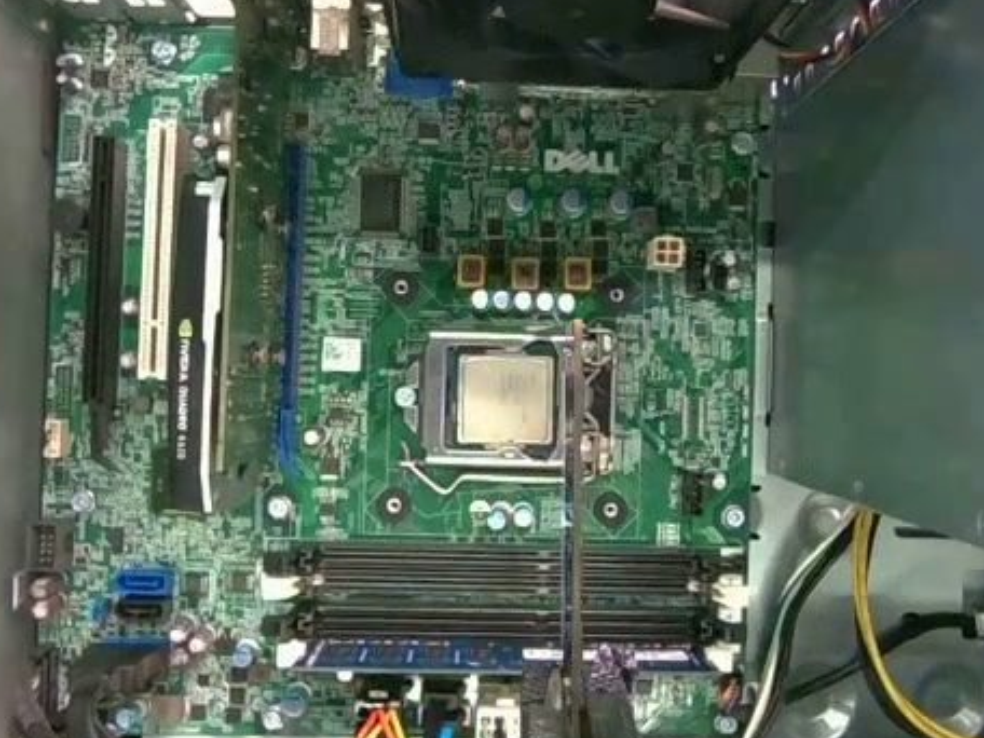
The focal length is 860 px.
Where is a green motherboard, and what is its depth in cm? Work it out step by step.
Position in the image: (333, 262)
Opposite edges: (50, 333), (752, 373)
Size in pixels = √((752 − 50)² + (373 − 333)²) = 703 px
Physical size ≈ 24.3 cm
Depth = focal length × physical size ÷ size in pixels = 860 × 24.3 ÷ 703 = 29.7 cm
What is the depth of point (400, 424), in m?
0.295
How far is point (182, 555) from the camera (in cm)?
29.0
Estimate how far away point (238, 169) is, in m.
0.225
